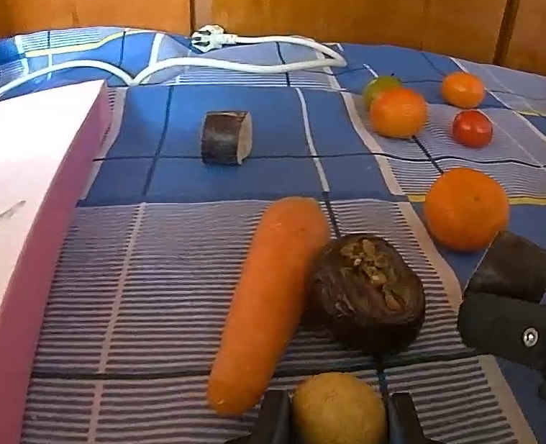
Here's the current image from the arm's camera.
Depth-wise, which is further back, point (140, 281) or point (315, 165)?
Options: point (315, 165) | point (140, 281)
point (315, 165)
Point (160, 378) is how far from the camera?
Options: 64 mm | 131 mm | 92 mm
131 mm
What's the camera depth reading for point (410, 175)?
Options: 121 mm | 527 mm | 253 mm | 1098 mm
253 mm
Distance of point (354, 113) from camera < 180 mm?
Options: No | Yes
No
